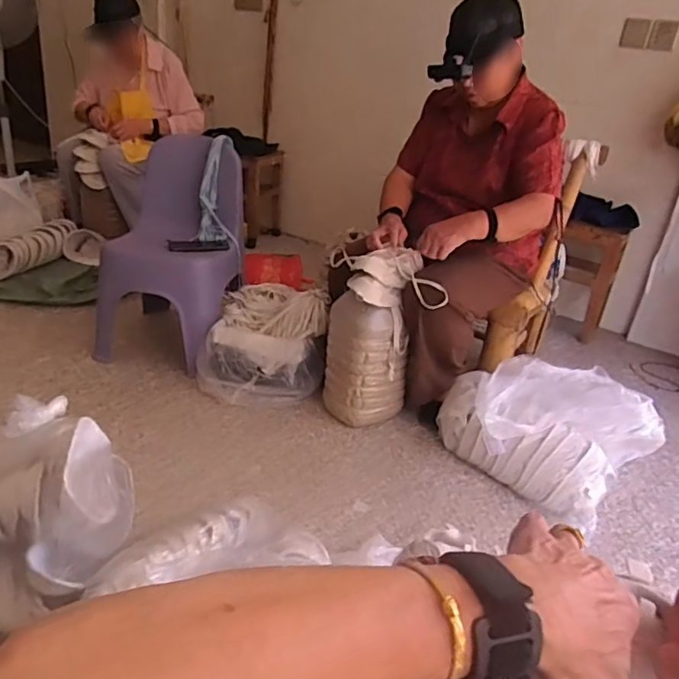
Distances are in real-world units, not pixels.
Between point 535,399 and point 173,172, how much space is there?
113.6cm

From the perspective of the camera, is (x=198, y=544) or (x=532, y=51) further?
(x=532, y=51)

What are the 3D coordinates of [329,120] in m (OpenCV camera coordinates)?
(-0.046, -0.977, 2.547)

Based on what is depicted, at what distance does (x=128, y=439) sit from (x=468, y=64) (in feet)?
3.632

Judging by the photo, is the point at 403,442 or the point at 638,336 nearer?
the point at 403,442

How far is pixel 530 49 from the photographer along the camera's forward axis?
6.564 ft

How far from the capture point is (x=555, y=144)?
1.289 m

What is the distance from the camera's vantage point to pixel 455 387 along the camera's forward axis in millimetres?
1385

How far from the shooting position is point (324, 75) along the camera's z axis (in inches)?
98.07

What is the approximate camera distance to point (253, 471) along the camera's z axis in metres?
1.249

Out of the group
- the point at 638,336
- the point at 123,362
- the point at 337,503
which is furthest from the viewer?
the point at 638,336

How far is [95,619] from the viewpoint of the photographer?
0.201 metres

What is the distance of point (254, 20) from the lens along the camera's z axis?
2457 mm

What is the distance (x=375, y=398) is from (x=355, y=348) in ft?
0.444

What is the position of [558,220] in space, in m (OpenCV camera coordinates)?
(0.594, -0.322, 1.553)

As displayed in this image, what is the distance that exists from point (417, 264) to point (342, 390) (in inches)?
13.86

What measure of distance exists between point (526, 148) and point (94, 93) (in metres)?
1.733

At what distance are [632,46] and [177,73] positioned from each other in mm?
1620

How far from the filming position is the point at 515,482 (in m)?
1.249

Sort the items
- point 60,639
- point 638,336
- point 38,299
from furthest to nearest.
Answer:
1. point 638,336
2. point 38,299
3. point 60,639

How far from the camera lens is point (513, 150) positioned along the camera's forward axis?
4.325 feet

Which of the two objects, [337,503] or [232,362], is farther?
[232,362]

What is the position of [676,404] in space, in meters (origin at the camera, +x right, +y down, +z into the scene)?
(1.014, 0.196, 1.720)
